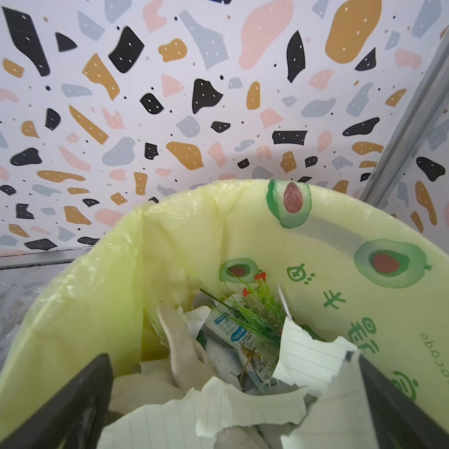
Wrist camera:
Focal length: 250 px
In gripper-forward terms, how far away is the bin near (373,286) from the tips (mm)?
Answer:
Looks like 87 millimeters.
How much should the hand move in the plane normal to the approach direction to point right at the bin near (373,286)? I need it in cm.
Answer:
Move 10.6 centimeters right and 3.5 centimeters down.
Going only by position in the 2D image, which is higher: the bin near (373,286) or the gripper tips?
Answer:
In the 2D image, the bin near (373,286) appears higher than the gripper tips.
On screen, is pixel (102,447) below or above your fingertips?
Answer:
Pixel (102,447) appears below the fingertips in the picture.
